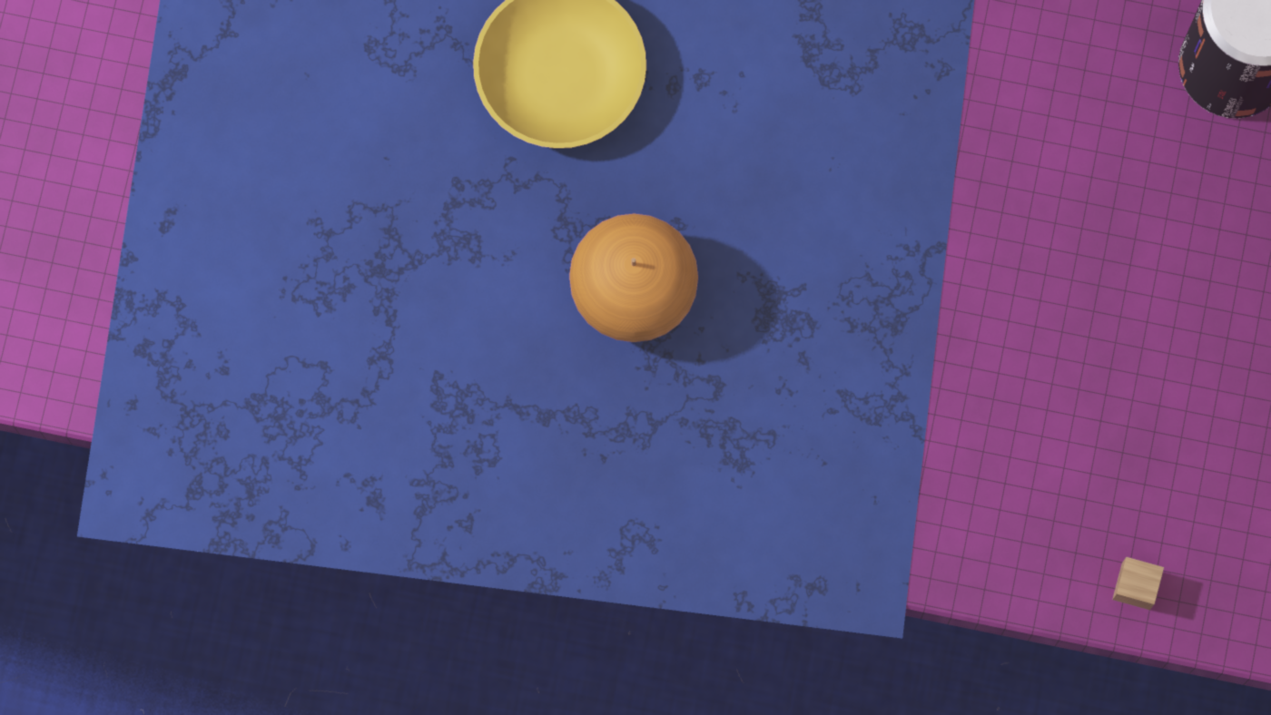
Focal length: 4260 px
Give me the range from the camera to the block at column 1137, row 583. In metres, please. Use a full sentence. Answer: The image puts the block at column 1137, row 583 at a depth of 2.4 meters.
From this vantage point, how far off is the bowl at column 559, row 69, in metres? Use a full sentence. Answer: The distance from the camera to the bowl at column 559, row 69 comes out to 2.5 meters.
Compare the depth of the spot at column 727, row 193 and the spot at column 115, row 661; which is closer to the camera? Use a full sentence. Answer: The spot at column 727, row 193 and the spot at column 115, row 661 differ in depth, and the closer of them is the spot at column 727, row 193.
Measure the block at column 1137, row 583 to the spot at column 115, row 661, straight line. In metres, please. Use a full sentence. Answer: From the block at column 1137, row 583 to the spot at column 115, row 661 it is 1.0 meters.
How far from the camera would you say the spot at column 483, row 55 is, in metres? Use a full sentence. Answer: The spot at column 483, row 55 has a depth from the camera of 2.5 meters.
